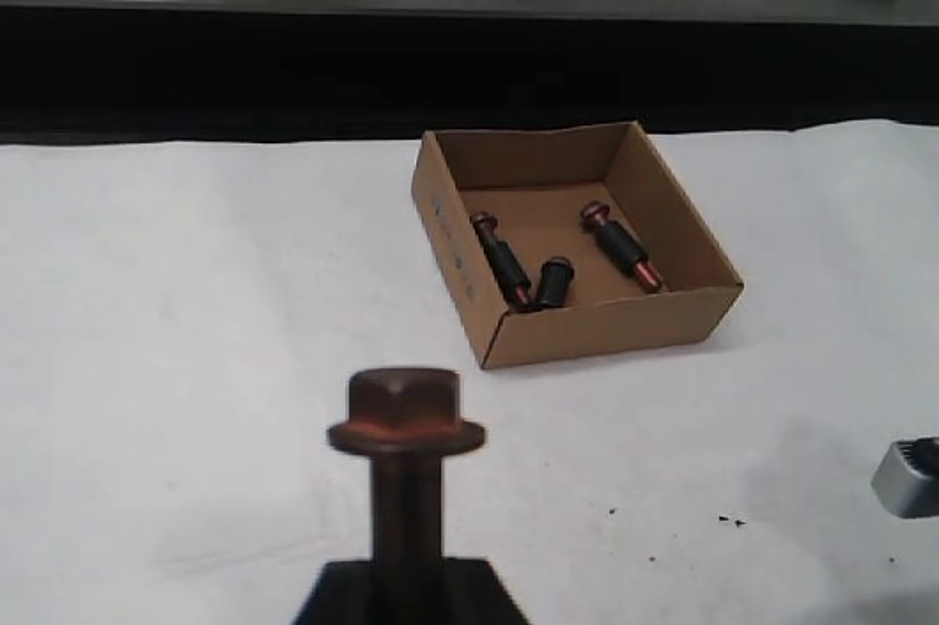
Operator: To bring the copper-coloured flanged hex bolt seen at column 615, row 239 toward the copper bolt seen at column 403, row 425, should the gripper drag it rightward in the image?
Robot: no
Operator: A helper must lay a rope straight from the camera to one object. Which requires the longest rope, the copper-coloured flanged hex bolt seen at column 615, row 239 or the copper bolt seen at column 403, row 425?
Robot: the copper-coloured flanged hex bolt
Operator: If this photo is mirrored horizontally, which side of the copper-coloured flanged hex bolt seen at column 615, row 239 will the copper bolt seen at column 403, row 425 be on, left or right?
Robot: right
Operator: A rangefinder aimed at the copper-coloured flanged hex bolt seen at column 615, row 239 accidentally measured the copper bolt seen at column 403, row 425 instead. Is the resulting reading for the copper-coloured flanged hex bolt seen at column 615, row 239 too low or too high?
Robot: too low
